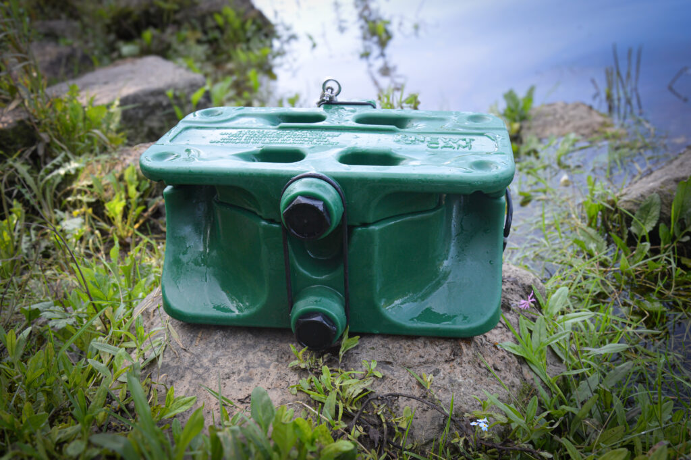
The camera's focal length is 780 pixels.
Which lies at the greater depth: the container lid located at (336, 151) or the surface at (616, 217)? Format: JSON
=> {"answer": "surface at (616, 217)"}
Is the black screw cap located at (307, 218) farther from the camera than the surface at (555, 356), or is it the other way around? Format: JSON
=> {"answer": "surface at (555, 356)"}
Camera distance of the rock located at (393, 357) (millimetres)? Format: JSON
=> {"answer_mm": 778}
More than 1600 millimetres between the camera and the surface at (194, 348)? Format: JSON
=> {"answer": false}
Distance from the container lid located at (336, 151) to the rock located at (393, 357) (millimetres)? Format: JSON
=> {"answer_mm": 212}
